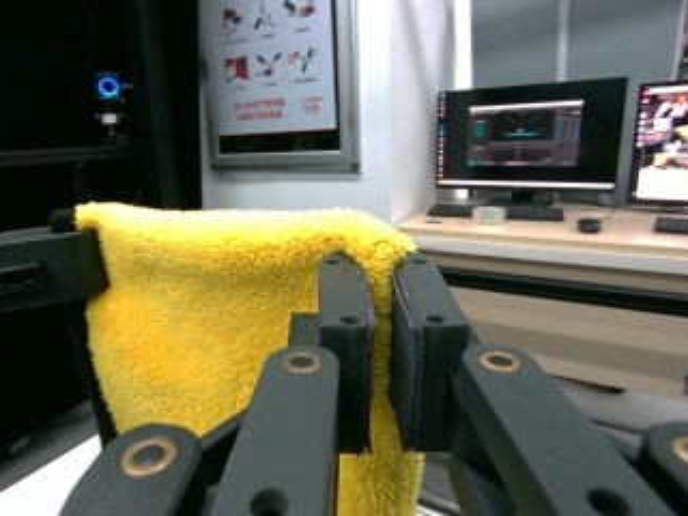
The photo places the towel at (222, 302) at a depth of 155 mm.
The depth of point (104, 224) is 164 mm.
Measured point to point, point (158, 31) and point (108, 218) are 1537 mm apart.
